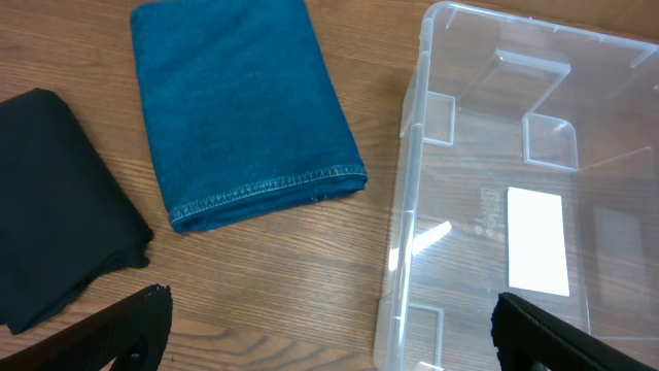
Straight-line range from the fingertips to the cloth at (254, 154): 27.4 cm.
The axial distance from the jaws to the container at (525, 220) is 28.1 cm.
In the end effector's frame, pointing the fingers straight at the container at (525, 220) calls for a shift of 24.2 cm right and 14.6 cm down.
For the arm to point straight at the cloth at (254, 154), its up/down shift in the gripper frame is 5.1 cm down.
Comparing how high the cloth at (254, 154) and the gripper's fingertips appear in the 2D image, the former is higher.
